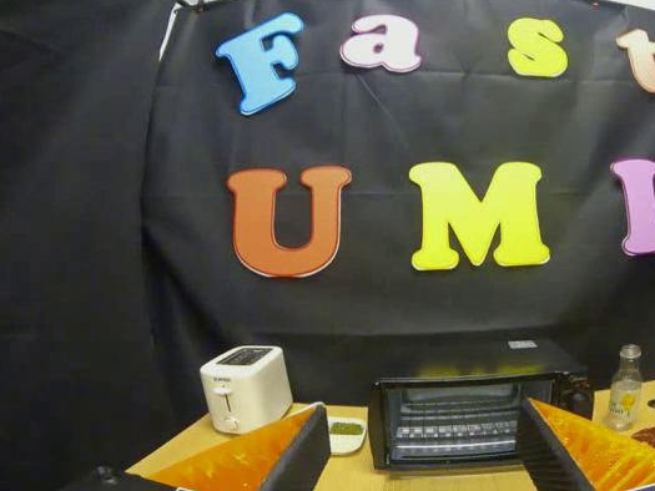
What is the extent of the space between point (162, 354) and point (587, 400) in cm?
96.6

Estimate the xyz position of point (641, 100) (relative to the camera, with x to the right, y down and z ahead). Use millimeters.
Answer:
(846, -474, 783)

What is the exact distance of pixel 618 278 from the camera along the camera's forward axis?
77.1 cm

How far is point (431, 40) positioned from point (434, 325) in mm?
864

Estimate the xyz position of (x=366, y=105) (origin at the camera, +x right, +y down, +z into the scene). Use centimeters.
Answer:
(8.5, -40.6, 95.9)

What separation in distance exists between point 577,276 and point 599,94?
0.57m

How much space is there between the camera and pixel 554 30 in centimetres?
86.5

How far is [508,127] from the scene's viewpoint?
878mm

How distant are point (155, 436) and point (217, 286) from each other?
50.4 cm

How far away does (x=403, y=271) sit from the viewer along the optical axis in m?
0.90

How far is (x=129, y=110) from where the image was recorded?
889 millimetres

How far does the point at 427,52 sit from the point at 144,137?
2.619 feet

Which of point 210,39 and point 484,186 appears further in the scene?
point 210,39

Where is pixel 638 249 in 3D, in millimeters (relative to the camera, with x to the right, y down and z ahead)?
(751, 16, 760)

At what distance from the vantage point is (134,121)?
90.9 centimetres

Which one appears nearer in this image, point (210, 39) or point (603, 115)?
point (603, 115)

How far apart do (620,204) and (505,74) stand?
0.50 m

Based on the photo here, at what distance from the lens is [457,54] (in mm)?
927

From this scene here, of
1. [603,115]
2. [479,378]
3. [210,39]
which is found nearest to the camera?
[479,378]

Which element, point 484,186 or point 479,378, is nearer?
point 479,378

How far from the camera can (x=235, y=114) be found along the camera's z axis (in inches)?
40.18

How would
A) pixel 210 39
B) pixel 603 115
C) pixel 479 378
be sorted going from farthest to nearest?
pixel 210 39
pixel 603 115
pixel 479 378

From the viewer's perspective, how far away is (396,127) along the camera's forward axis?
3.086ft
